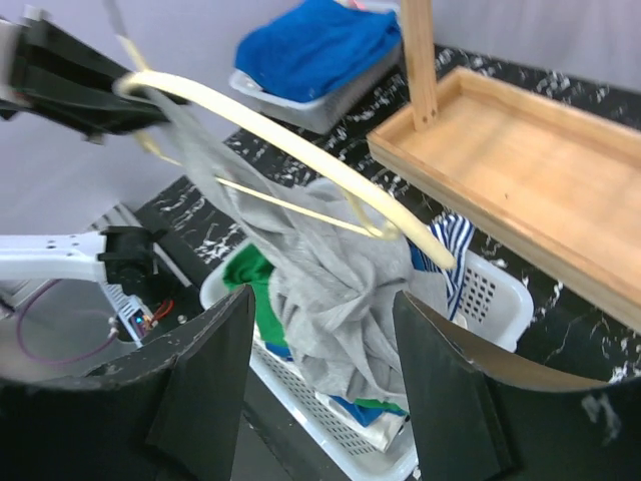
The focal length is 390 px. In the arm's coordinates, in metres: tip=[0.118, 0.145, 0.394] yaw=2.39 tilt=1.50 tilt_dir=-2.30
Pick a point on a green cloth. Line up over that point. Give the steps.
Green cloth: at (247, 268)
Spot straight below the gripper: (418, 449)
Error right in the picture ≈ -0.174 m
Error up in the picture ≈ 0.198 m
Picture right, in the arm's axes = (cos(yaw), sin(yaw)) = (cos(2.39), sin(2.39)) = (-0.731, 0.683)
Picture up, in the arm's axes = (-sin(yaw), cos(yaw)) = (-0.683, -0.731)
Move = error right × picture right + error up × picture up = -0.174 × (-0.731, 0.683) + 0.198 × (-0.683, -0.731) = (-0.008, -0.264) m
New position = tip + move = (0.118, 0.145) + (-0.008, -0.264) = (0.110, -0.119) m
Length of the move = √((-0.008)² + (-0.264)²) = 0.264 m
Already lined up (within 0.02 m)? 0.264 ≥ 0.02, so no
